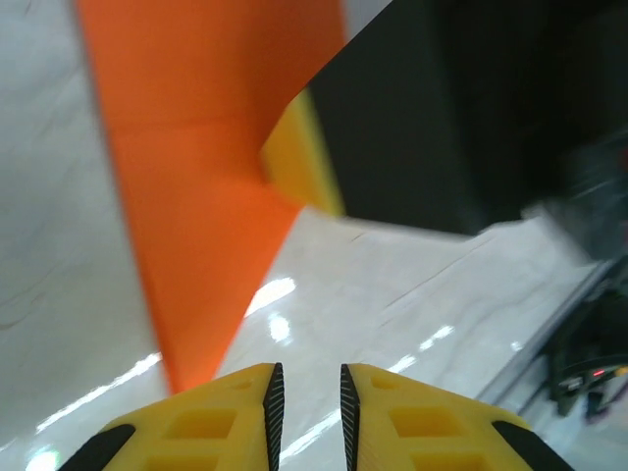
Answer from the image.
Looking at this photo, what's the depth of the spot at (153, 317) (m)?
Approx. 0.116 m
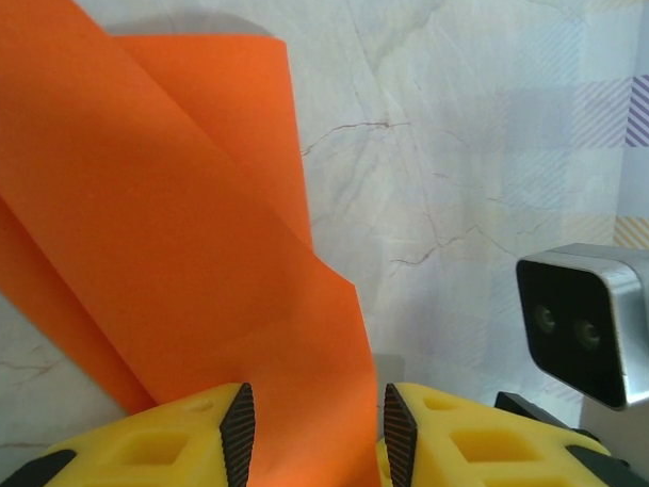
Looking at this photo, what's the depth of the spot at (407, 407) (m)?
Approx. 0.076 m
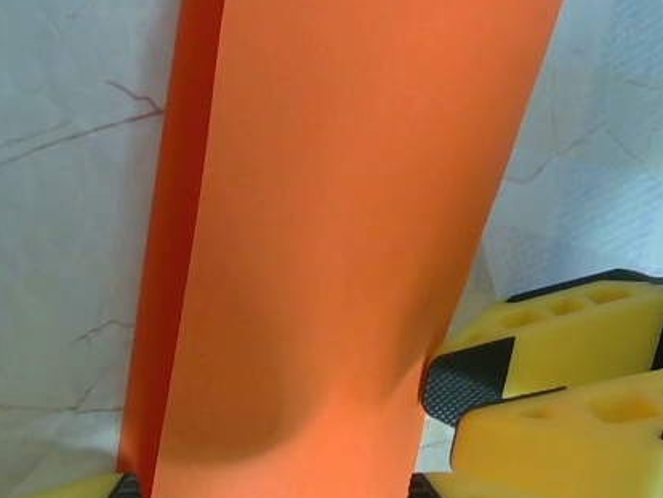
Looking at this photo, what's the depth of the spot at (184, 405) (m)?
Approx. 0.093 m
